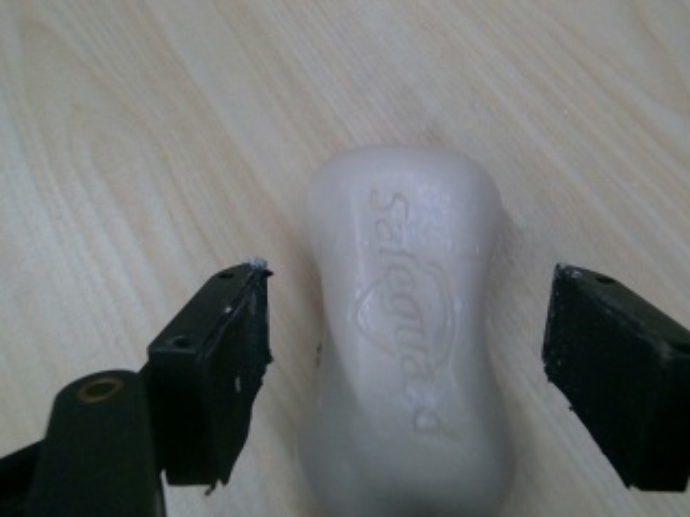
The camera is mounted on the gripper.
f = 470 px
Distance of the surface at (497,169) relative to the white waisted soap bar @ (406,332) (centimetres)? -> Estimated: 7.2 centimetres.
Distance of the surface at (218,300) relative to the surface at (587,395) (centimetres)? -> Estimated: 6.8 centimetres.
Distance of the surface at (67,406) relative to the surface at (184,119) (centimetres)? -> Estimated: 11.1 centimetres.
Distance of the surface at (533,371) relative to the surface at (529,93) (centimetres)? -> Estimated: 9.1 centimetres.
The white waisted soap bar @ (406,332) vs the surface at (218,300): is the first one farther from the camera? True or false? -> True
